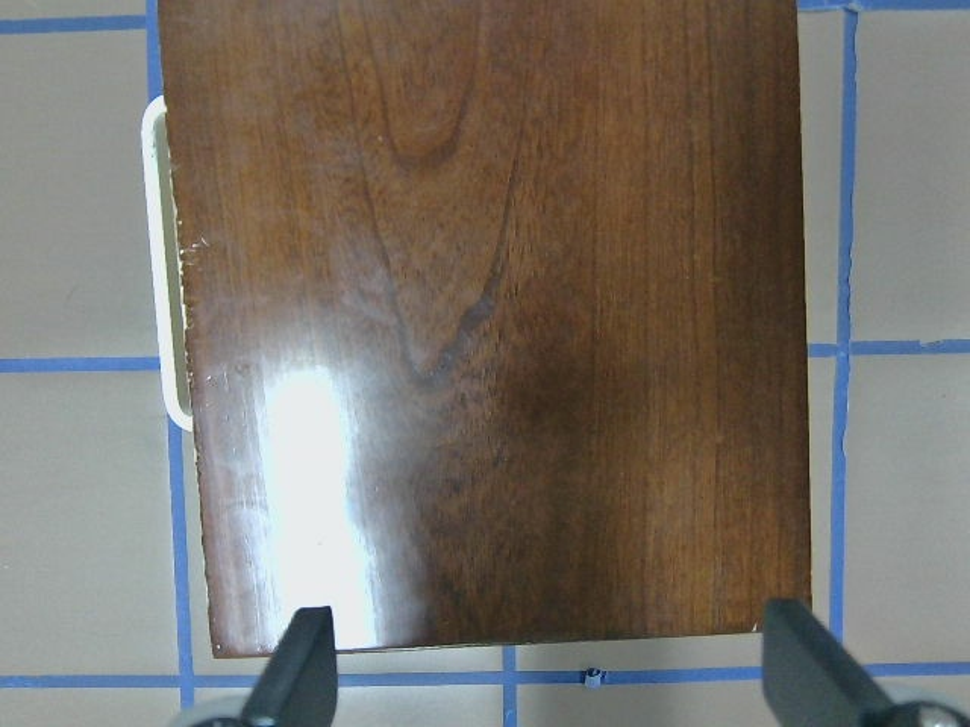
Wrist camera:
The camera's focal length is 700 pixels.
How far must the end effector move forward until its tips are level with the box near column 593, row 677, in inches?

Projected onto the approach axis, the distance from the fingertips to the box near column 593, row 677 comes to 13.4 in.

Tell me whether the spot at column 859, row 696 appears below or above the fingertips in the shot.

The spot at column 859, row 696 appears below the fingertips in the shot.

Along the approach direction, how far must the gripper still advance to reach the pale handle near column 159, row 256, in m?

Projected onto the approach axis, the distance from the fingertips to the pale handle near column 159, row 256 comes to 0.230 m.

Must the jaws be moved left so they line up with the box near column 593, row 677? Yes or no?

No

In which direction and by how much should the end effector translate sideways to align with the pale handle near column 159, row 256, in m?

The lateral move that lines the hand up with the pale handle near column 159, row 256 is 0.192 m left.

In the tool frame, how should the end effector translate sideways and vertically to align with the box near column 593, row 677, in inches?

The alignment correction needed for the box near column 593, row 677 in gripper coordinates is 2.4 in right and 8.4 in down.

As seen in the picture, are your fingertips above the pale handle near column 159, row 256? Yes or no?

No.

